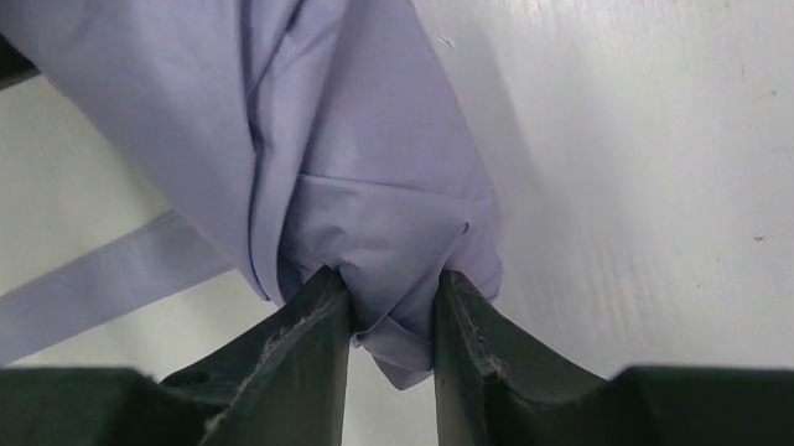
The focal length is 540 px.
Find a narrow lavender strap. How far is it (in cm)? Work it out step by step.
Pixel: (159, 259)
Edges: (58, 268), (85, 329)
Size in the image = √((85 − 58)² + (329 − 268)²) = 67 px
Real size ≈ 2.9 cm
Depth = focal length × real size ÷ size in the image = 540 × 2.9 ÷ 67 = 23.4 cm
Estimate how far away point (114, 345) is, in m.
0.234
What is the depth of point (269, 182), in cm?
12.7
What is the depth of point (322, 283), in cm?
12.6
